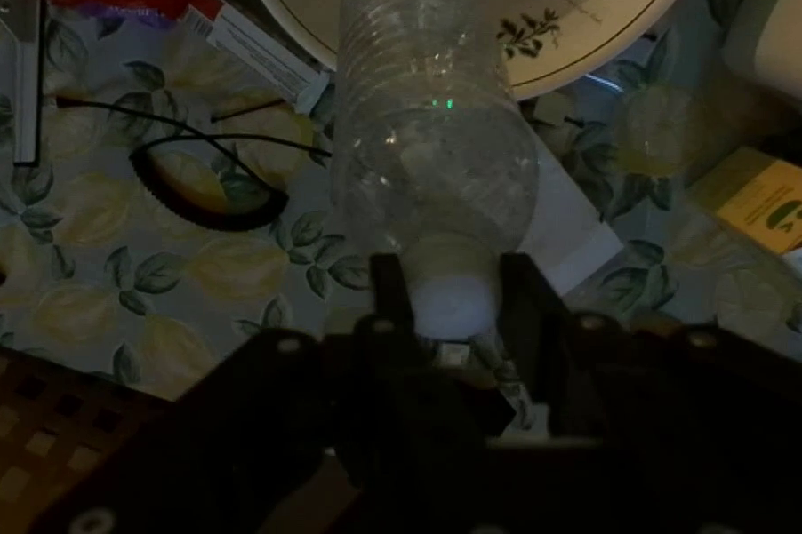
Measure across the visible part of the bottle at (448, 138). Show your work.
Physical size ~ 6.0 cm
Opposite edges: (334, 138), (533, 138)
Size in the image = 533 - 334 = 199 px
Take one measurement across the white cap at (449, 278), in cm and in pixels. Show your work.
Physical size ~ 2.7 cm
Opposite edges: (449, 235), (449, 340)
Size in the image = 340 - 235 = 105 px
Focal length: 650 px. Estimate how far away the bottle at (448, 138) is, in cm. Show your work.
Distance = focal length * physical size / size in the image = 650 * 6.0 / 199 = 19.6 cm
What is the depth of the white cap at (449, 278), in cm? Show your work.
Distance = focal length * physical size / size in the image = 650 * 2.7 / 105 = 16.7 cm
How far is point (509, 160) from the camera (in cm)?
18.6
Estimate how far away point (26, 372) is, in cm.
85.7
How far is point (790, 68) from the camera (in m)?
0.41
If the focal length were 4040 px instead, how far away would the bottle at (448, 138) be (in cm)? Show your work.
Distance = focal length * physical size / size in the image = 4040 * 6.0 / 199 = 121.8 cm
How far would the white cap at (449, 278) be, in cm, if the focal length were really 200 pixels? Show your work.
Distance = focal length * physical size / size in the image = 200 * 2.7 / 105 = 5.1 cm
